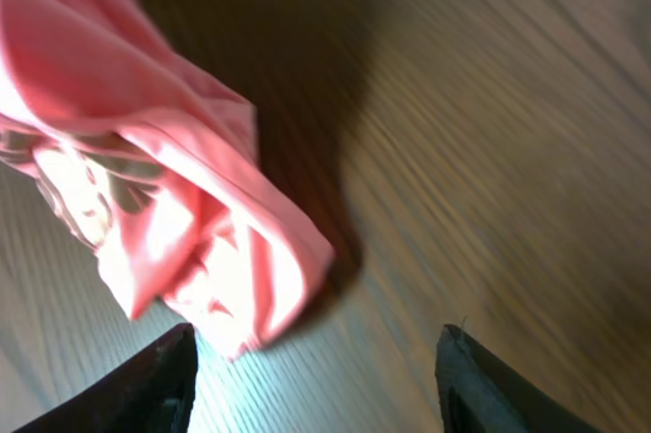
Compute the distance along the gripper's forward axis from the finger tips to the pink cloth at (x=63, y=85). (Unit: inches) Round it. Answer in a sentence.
The along-axis distance from the fingertips to the pink cloth at (x=63, y=85) works out to 3 inches.
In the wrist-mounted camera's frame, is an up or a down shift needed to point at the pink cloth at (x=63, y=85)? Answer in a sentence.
To face the pink cloth at (x=63, y=85) head-on, the arm should shift in its camera frame up.
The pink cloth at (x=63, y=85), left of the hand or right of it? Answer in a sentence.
Compared with the jaws, the pink cloth at (x=63, y=85) is off to the left.
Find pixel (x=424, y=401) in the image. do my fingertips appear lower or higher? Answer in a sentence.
The fingertips are higher in the image.
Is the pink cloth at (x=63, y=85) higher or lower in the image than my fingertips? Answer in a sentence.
In the image, the pink cloth at (x=63, y=85) appears higher than the fingertips.
